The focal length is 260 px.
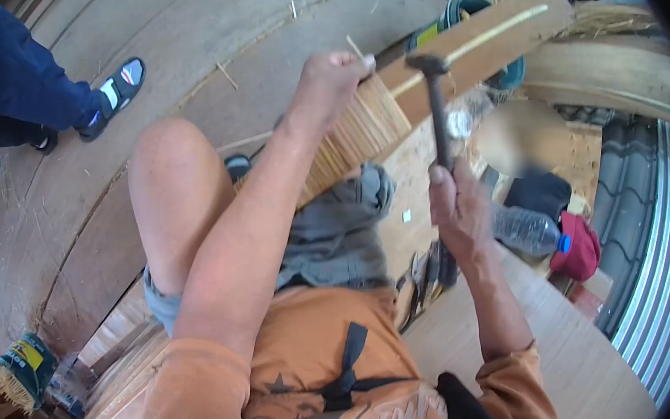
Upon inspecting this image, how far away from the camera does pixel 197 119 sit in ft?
2.048

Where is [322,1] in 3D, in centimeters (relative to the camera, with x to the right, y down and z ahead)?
(-1.9, -69.0, 66.7)

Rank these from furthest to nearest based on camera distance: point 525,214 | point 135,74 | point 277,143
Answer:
point 135,74, point 525,214, point 277,143

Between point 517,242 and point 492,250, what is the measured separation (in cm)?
27.3

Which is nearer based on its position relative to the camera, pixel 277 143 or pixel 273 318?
pixel 277 143

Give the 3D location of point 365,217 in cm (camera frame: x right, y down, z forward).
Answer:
(4.0, 1.0, 34.1)

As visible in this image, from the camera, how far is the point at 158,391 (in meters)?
0.127

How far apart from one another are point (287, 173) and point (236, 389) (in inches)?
7.49

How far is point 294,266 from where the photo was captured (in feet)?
1.070

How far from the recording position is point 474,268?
0.817ft

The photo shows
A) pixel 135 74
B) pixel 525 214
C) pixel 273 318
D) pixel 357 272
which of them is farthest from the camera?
pixel 135 74

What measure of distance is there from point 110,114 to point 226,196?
2.047ft

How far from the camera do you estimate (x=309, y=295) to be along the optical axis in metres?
0.308

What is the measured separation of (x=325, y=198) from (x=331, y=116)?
0.370ft

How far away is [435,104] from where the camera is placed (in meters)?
0.206

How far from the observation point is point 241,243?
20.4 cm

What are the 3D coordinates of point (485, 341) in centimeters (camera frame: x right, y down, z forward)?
(21.4, 17.7, 28.6)

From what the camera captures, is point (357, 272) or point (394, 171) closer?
point (357, 272)

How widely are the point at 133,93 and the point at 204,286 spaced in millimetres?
694

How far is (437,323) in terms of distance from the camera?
55.2 cm

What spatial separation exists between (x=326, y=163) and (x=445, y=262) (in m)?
0.196

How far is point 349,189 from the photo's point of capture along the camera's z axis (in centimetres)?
33.1

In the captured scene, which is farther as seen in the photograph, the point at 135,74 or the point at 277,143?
the point at 135,74
